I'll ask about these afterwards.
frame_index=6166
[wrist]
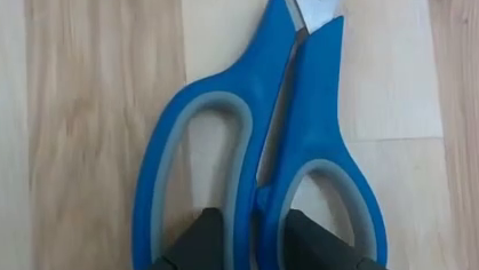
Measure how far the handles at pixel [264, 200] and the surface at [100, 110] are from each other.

0.050 metres or so.

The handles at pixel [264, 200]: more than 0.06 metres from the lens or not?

yes

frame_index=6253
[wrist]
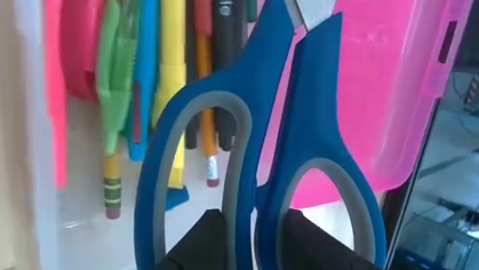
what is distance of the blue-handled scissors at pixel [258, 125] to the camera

About 0.107 metres.

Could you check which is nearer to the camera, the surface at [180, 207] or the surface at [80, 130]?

The surface at [80, 130] is in front.

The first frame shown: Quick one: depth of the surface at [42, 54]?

About 0.095 metres from the camera.

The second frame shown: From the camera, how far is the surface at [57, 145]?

0.150 metres or so.

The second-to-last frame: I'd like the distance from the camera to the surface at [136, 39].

Close to 0.101 metres.

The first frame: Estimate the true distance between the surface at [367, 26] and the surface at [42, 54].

About 0.094 metres apart.

